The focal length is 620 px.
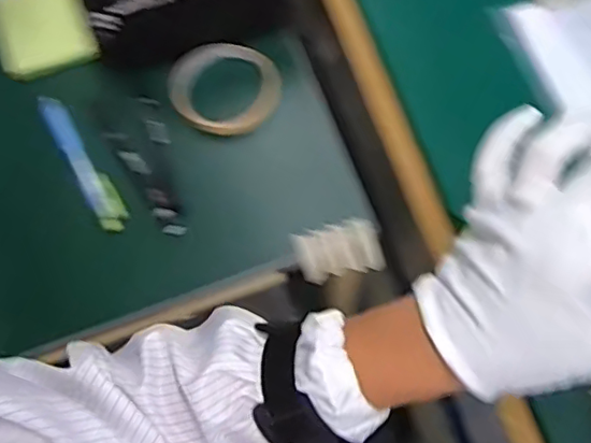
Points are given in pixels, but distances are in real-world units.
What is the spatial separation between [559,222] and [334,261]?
235 millimetres

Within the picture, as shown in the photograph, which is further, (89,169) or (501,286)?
(89,169)

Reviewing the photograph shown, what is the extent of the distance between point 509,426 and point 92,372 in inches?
10.57

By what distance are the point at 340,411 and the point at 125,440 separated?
110 mm

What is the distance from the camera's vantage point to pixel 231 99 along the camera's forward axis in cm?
54.6

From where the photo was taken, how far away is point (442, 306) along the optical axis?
11.91 inches

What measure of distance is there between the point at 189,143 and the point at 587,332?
389 mm

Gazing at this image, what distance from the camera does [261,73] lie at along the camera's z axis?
1.809 feet

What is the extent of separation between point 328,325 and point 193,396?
0.256 feet

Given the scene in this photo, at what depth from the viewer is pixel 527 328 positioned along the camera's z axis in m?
0.277

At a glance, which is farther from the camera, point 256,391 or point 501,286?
point 256,391

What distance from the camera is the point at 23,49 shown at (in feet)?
1.876

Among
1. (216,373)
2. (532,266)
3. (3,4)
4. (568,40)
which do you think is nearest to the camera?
(532,266)

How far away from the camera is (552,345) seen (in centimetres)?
28.0

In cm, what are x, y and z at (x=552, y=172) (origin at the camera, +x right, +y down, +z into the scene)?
(12.3, -2.3, 28.9)

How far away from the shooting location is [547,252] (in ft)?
0.874

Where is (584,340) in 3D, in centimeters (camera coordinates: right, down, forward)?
(13.5, 5.6, 27.8)

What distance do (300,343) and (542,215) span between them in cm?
13.8

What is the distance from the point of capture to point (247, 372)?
32.4cm

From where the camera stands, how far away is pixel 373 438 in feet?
1.117

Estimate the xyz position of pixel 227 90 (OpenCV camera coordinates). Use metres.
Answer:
(-0.058, -0.113, 0.549)

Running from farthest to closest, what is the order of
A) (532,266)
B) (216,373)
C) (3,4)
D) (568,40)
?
(3,4) → (568,40) → (216,373) → (532,266)

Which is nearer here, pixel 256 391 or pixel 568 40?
pixel 256 391
